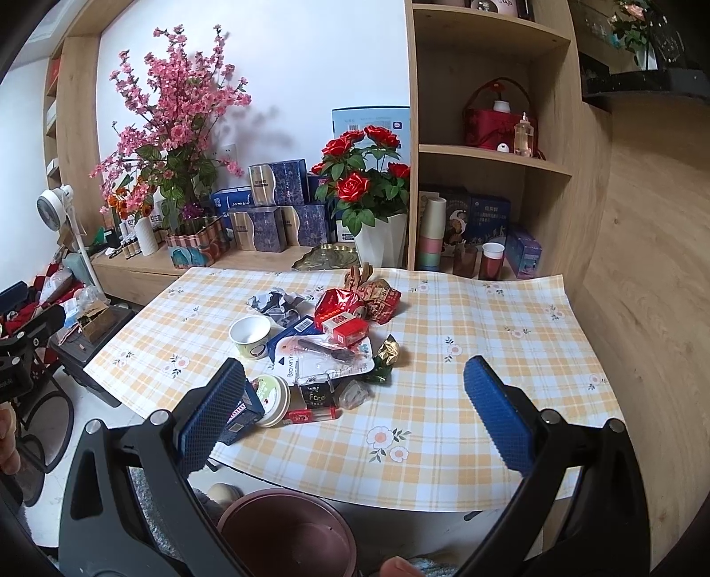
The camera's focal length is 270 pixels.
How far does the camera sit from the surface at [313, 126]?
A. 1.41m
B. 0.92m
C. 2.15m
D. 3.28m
B
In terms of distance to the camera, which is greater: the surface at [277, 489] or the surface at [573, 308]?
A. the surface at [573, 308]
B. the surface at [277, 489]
A
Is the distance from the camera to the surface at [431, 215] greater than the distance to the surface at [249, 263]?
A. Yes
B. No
B
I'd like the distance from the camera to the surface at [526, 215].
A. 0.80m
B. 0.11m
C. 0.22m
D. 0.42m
A
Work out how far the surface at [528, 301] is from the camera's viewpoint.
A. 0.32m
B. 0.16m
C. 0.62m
C
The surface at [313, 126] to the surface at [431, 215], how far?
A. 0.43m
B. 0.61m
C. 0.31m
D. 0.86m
B
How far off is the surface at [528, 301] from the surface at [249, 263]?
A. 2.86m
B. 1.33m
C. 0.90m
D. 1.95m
C
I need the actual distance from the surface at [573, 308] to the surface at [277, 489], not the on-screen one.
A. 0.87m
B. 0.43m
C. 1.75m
A
